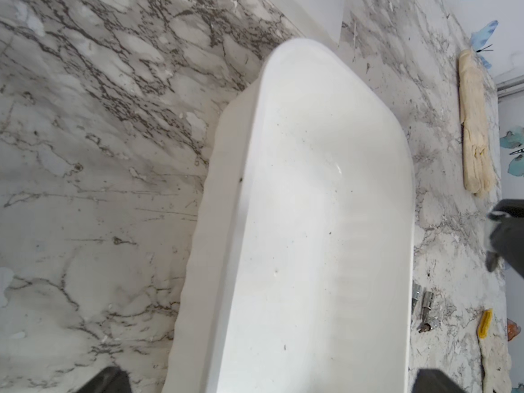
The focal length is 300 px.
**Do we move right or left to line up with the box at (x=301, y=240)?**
In this image, the box at (x=301, y=240) sits on the gripper's right.

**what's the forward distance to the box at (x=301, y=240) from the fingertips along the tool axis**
Looking down the gripper's axis, the fingertips are behind the box at (x=301, y=240) by 14.7 cm.

